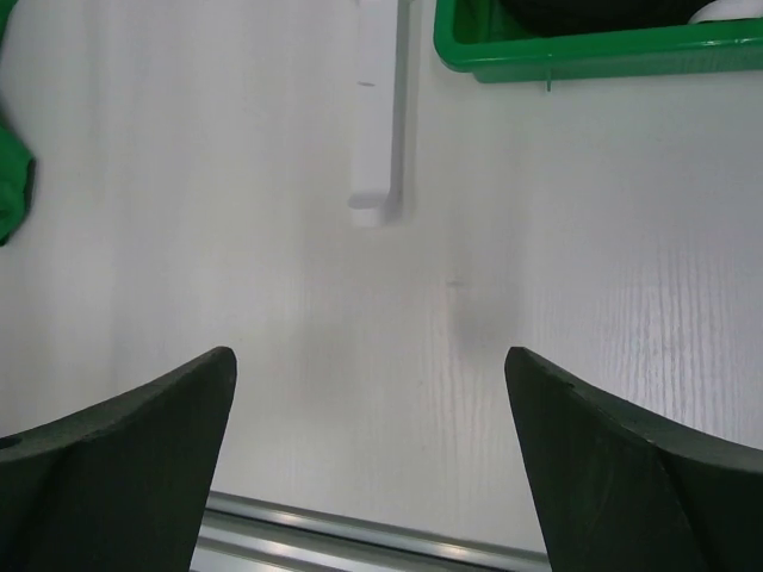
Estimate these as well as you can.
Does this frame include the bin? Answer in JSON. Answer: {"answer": true}
